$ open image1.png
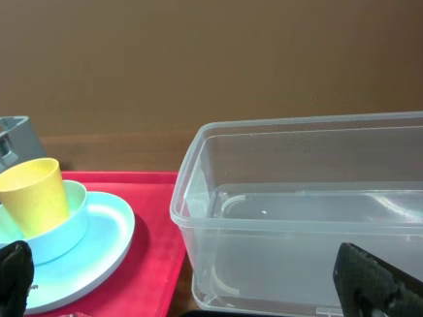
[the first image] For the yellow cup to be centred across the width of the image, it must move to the right.
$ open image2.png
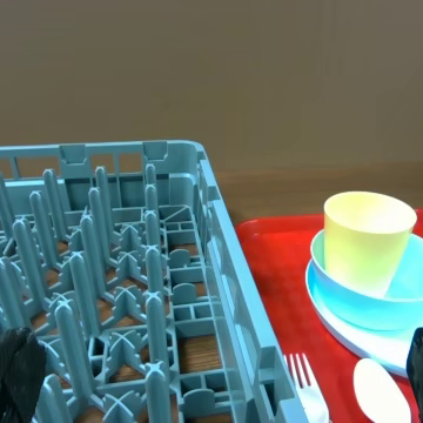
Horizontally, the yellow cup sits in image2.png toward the right.
